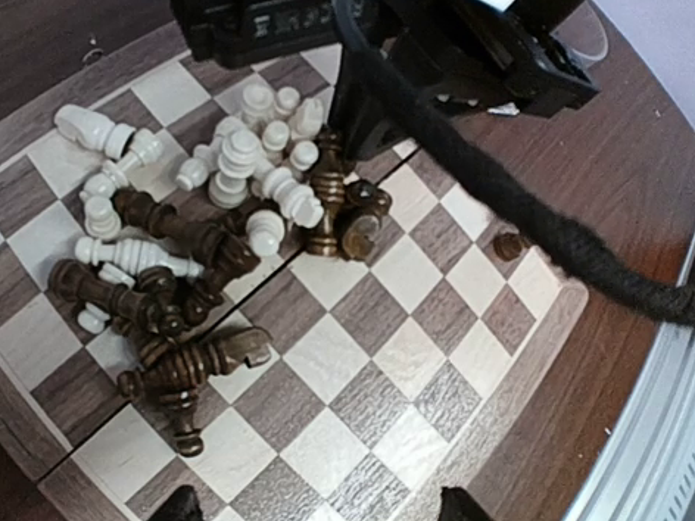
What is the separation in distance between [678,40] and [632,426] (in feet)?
1.543

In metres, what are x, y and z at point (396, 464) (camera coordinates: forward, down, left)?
(0.217, 0.094, -0.024)

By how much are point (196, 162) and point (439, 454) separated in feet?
0.579

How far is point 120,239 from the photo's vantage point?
195mm

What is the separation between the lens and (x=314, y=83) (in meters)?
0.262

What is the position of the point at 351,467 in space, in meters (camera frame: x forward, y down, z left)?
(0.209, 0.092, -0.002)

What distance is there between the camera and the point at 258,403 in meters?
0.201

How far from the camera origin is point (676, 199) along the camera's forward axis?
42.7 cm

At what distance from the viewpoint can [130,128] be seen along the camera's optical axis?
0.200 meters

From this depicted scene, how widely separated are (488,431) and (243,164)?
178 millimetres

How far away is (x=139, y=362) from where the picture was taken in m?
0.187

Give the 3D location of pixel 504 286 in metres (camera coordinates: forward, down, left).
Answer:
(0.270, 0.014, -0.088)

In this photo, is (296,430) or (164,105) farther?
(164,105)

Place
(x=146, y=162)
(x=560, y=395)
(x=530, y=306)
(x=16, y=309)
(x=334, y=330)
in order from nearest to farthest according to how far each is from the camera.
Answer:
(x=16, y=309) < (x=146, y=162) < (x=334, y=330) < (x=530, y=306) < (x=560, y=395)

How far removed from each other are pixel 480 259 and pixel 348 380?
0.103 metres

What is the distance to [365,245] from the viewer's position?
229mm

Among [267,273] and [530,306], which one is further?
[530,306]

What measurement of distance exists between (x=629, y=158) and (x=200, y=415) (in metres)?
0.423

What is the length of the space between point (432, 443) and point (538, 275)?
121 mm

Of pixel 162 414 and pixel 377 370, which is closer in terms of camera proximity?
pixel 162 414

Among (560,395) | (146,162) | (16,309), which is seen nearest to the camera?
(16,309)

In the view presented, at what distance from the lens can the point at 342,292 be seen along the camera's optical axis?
0.231 m

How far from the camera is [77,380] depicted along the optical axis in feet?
0.574
